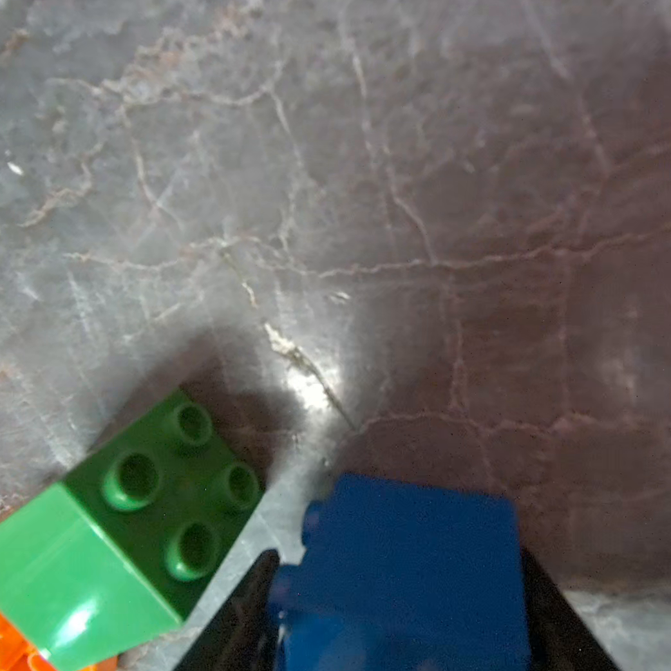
1. In the photo, is the blue block @ <406, 570> further right or further left than the green block @ <126, 529>?
right
2. Is the green block @ <126, 529> too wide for the robot's fingers, which open to 1.7 inches? Write 1 for yes and 0 for no.
0
